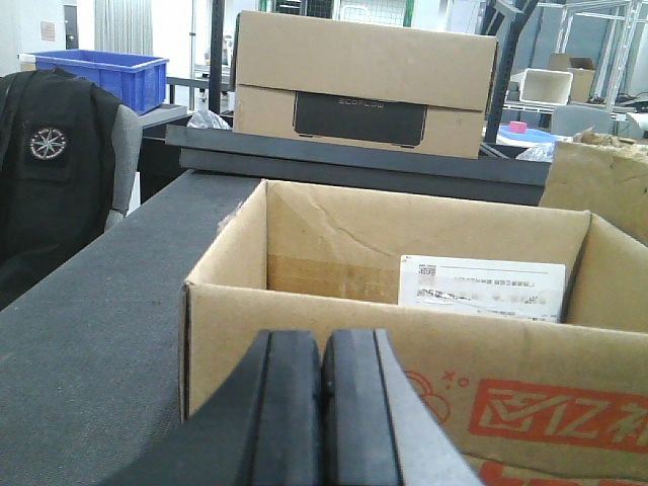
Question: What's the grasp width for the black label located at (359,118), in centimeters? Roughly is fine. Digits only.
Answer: 8

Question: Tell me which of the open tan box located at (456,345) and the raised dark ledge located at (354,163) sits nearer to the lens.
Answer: open tan box

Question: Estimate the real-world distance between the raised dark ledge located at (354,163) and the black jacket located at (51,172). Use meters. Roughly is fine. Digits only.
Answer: 0.63

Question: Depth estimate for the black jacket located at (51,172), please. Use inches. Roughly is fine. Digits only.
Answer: 41

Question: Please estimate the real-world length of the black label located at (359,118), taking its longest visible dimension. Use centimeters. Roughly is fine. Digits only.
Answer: 25

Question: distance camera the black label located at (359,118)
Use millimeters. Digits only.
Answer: 961

